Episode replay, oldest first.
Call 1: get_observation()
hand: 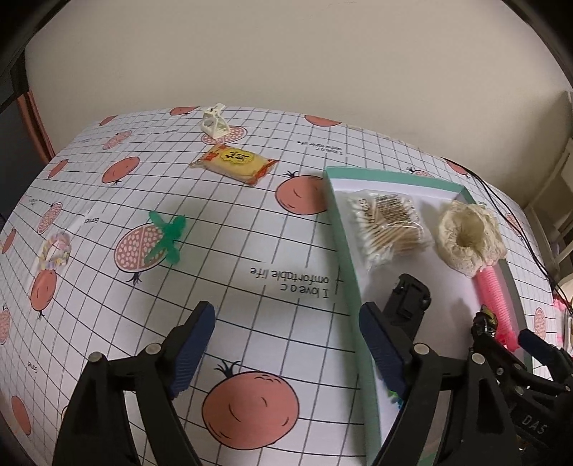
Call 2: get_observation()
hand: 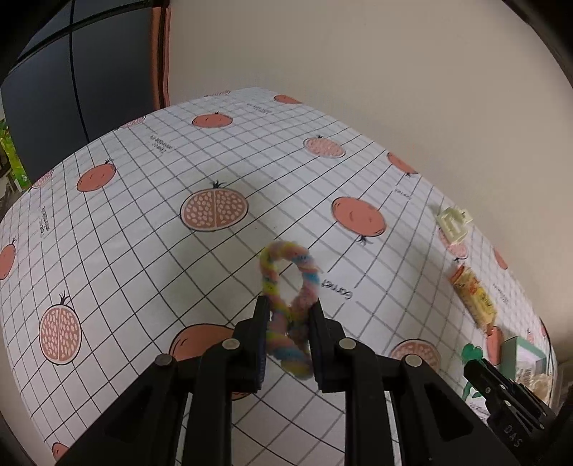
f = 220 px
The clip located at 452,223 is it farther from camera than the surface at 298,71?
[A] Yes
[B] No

B

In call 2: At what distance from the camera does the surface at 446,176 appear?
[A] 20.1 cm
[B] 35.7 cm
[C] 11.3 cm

B

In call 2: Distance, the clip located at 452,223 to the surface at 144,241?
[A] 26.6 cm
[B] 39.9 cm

B

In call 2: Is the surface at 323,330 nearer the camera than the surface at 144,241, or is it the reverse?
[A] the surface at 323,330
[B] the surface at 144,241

A

